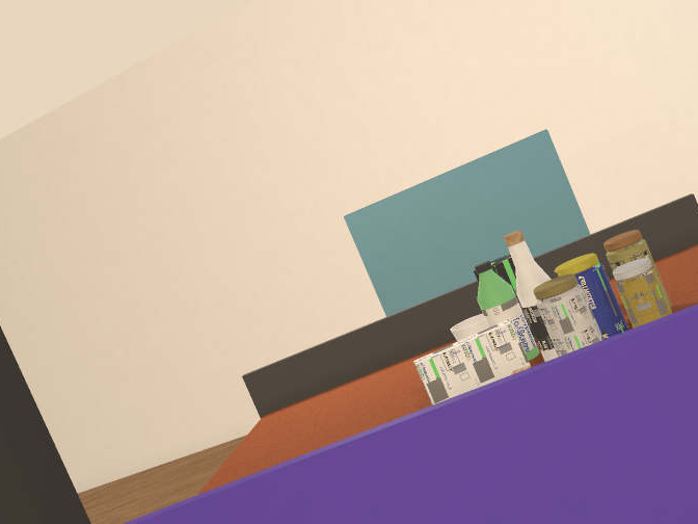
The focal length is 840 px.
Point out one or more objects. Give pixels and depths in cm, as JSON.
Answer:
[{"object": "bottle", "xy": [503, 306], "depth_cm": 147.7}, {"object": "jar", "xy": [566, 314], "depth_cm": 122.7}, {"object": "box", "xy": [472, 362], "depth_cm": 140.5}]

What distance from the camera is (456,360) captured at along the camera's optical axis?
140.3 centimetres

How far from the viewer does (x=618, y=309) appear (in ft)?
4.526

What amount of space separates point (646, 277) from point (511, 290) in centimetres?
26.0

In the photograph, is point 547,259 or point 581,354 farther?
point 547,259

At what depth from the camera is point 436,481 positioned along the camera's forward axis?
0.918 meters

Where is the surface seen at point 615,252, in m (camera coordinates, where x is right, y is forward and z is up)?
(0.445, 1.401, 0.016)

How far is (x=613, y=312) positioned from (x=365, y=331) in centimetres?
72.9

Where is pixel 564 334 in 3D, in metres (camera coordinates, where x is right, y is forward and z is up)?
(0.317, 1.234, -0.106)

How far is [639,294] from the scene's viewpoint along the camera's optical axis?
4.273 ft

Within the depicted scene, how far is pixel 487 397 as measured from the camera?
35.39 inches

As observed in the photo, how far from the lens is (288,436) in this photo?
1.708 meters

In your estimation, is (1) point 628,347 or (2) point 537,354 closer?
(1) point 628,347

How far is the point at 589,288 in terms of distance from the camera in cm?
136.3

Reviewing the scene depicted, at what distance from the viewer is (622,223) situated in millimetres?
1860

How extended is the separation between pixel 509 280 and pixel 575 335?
38.9cm

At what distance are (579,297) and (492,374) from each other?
24.2cm

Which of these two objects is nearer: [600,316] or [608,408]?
[608,408]
